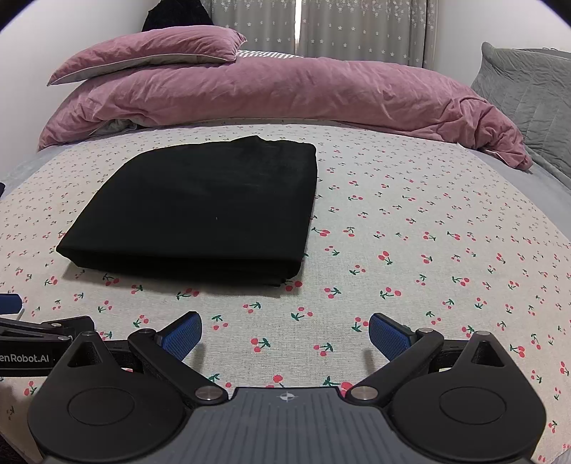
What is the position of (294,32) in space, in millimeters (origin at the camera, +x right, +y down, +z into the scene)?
(33, -1784, 1622)

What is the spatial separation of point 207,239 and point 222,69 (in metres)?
0.581

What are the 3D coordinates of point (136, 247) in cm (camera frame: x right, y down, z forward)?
(-11.9, -0.2, 18.0)

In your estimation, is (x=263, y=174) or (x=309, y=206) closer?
(x=309, y=206)

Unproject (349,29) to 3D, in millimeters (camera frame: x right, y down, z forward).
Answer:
(487, -1805, 1559)

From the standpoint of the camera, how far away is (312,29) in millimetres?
1595

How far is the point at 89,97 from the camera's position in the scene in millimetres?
512

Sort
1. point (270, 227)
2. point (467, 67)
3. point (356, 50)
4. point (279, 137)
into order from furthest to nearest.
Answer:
point (356, 50) > point (467, 67) > point (279, 137) > point (270, 227)

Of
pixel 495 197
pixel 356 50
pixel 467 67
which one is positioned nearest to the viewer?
pixel 495 197

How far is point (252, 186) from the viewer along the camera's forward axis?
0.260m

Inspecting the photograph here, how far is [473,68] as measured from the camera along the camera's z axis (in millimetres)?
1161

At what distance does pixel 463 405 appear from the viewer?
4.3 centimetres

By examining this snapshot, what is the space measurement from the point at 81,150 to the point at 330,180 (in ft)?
2.056

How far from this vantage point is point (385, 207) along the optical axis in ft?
0.937

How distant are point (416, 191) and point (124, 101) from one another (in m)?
0.732

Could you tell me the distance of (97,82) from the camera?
514 millimetres

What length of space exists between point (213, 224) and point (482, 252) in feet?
0.887

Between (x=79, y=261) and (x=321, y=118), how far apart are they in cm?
60.7

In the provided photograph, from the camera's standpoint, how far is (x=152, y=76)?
520mm

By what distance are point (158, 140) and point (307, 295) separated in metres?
0.503

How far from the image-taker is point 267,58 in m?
0.565

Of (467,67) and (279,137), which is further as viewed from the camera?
(467,67)

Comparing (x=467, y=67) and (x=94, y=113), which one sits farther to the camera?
(x=467, y=67)
